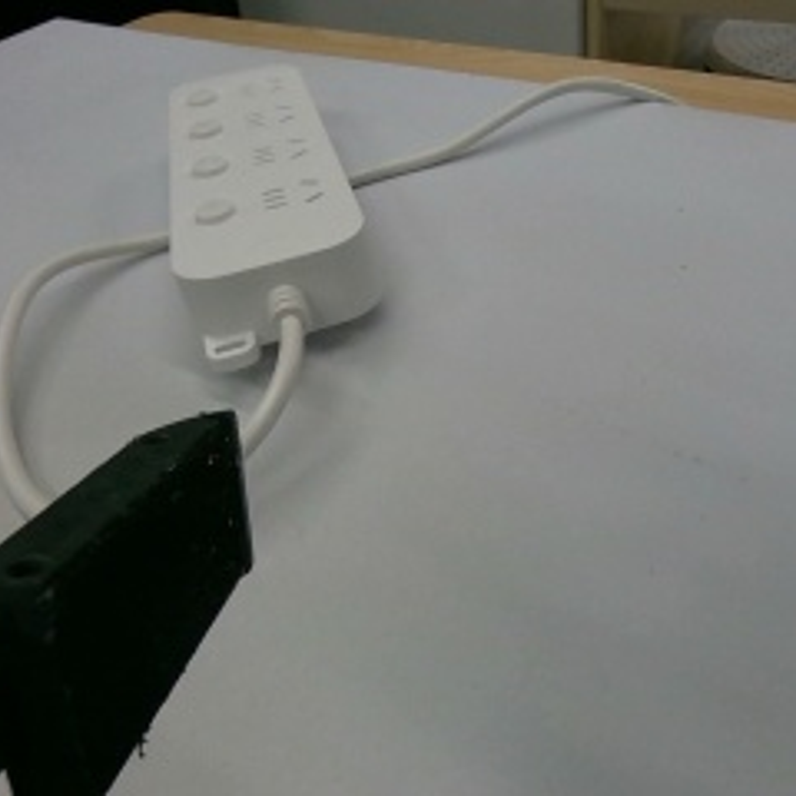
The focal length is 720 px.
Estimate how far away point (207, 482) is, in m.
0.084
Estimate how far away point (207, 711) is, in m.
0.173
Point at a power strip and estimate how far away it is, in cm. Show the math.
Location: (270, 217)
Edge pixels: (169, 242), (346, 176)
Size in pixels = √((346 - 169)² + (242 - 176)²) = 189 px
True size ≈ 6.9 cm
Distance = focal length × true size / size in pixels = 720 × 6.9 / 189 = 26.3 cm
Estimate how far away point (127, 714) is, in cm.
6.8
